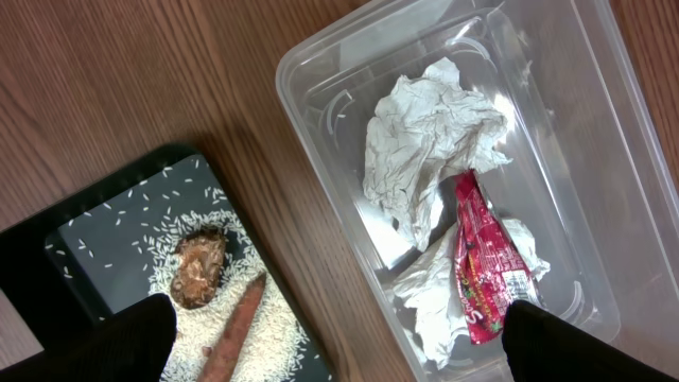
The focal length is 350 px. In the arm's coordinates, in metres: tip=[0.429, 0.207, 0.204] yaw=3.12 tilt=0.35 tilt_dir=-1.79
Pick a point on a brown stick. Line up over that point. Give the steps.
Brown stick: pixel (220, 365)
Where the gripper would land: (323, 202)
Gap right in the picture ≈ -0.087 m
Gap up in the picture ≈ -0.134 m
Picture right, in the arm's axes = (cos(yaw), sin(yaw)) = (cos(3.12), sin(3.12)) = (-1.000, 0.022)
Picture up, in the arm's axes = (-sin(yaw), cos(yaw)) = (-0.022, -1.000)
Move = gap right · picture right + gap up · picture up = -0.087 · (-1.000, 0.022) + (-0.134) · (-0.022, -1.000) = (0.090, 0.132) m
New position = tip + move = (0.429, 0.207) + (0.090, 0.132) = (0.519, 0.339) m
Distance to move = √(0.090² + 0.132²) = 0.160 m
Lined up already (within 0.02 m)? 0.160 ≥ 0.02, so no
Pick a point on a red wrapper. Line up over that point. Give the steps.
Red wrapper: pixel (493, 277)
Where the gripper would land: (323, 202)
Gap right in the picture ≈ 0.134 m
Gap up in the picture ≈ -0.054 m
Picture right, in the arm's axes = (cos(yaw), sin(yaw)) = (cos(3.12), sin(3.12)) = (-1.000, 0.022)
Picture up, in the arm's axes = (-sin(yaw), cos(yaw)) = (-0.022, -1.000)
Move = gap right · picture right + gap up · picture up = 0.134 · (-1.000, 0.022) + (-0.054) · (-0.022, -1.000) = (-0.133, 0.057) m
New position = tip + move = (0.429, 0.207) + (-0.133, 0.057) = (0.296, 0.264) m
Distance to move = √((-0.133)² + 0.057²) = 0.145 m
Lined up already (within 0.02 m)? 0.145 ≥ 0.02, so no
